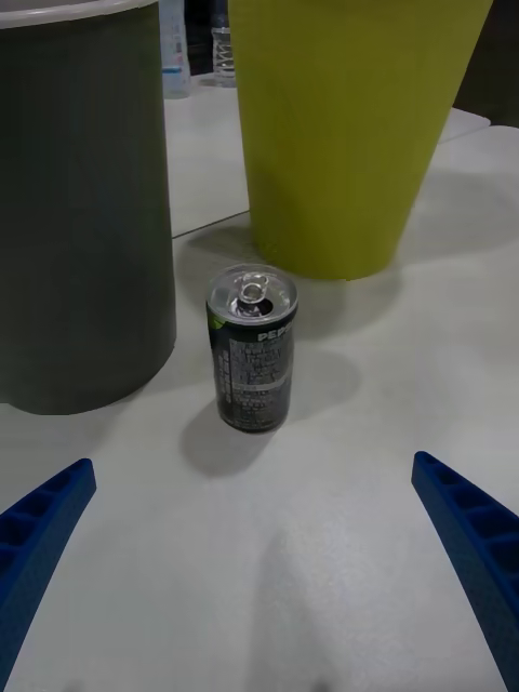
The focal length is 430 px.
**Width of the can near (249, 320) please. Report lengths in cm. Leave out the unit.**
4.8

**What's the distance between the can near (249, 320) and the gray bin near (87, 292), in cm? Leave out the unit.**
9.5

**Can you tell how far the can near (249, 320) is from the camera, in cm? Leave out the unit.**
22.5

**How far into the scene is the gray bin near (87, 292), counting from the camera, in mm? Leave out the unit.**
241

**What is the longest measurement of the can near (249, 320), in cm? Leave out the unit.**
11.2

